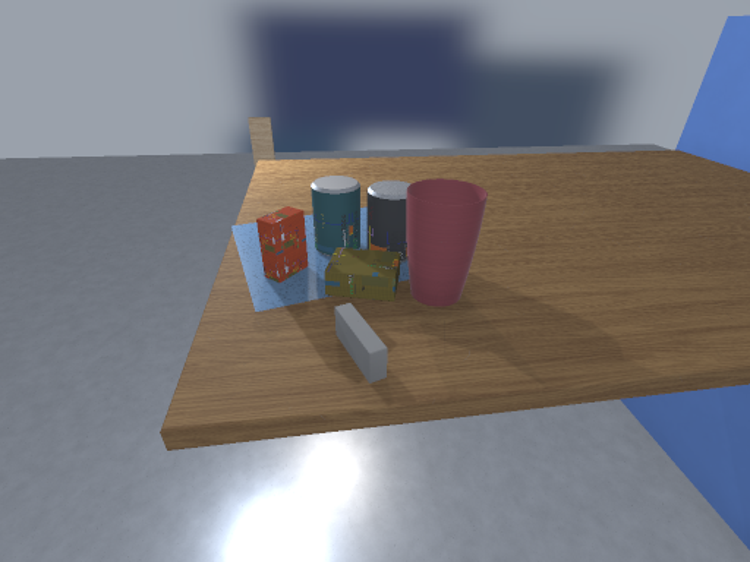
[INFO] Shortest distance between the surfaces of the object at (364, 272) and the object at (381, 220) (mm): 24
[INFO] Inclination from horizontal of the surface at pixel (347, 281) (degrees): 89
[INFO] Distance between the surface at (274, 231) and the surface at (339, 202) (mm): 110
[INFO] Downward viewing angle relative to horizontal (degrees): 31
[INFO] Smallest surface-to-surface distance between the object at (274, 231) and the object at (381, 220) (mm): 95
